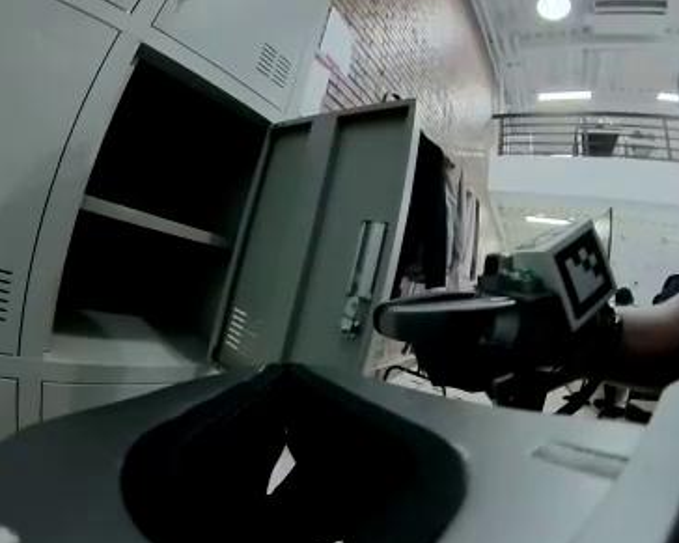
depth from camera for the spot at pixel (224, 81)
33.5 cm
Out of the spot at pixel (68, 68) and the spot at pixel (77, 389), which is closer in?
the spot at pixel (68, 68)
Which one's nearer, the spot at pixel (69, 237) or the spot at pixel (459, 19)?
the spot at pixel (69, 237)
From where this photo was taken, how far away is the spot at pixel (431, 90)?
210.2 cm
